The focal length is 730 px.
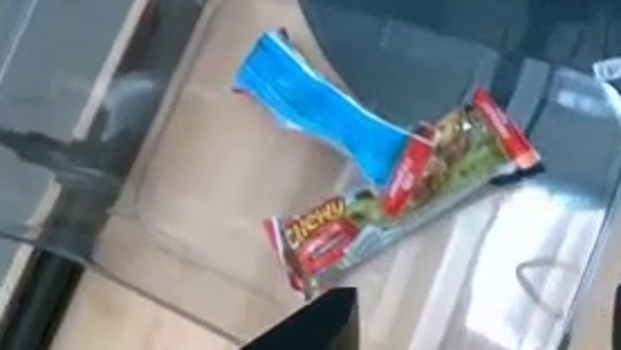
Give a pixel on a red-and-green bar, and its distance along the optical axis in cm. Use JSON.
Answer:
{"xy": [460, 162], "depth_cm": 30.4}

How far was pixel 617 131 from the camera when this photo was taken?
0.303 m

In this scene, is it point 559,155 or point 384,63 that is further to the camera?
point 384,63

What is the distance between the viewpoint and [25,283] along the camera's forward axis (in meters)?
0.393

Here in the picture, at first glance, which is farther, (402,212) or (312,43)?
(312,43)

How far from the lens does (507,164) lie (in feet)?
0.997

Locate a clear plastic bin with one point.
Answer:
(97,223)

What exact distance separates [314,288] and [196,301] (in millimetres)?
69

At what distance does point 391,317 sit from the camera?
12.79 inches

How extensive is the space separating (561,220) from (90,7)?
262mm

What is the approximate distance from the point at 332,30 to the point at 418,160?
3.98 inches

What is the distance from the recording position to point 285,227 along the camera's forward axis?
33.7cm

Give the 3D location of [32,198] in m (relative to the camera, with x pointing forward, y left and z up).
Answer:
(0.386, 0.136, -0.012)

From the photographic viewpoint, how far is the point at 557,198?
0.307 metres

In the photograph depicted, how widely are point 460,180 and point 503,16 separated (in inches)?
3.43

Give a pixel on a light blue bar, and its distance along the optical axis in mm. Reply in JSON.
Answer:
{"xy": [312, 104], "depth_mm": 332}

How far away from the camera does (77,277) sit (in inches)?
15.66

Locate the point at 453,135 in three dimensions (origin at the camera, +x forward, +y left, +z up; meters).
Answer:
(0.308, -0.062, 0.017)

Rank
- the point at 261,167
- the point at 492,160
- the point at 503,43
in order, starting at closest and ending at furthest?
the point at 492,160 → the point at 503,43 → the point at 261,167

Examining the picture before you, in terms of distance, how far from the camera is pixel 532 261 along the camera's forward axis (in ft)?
1.002
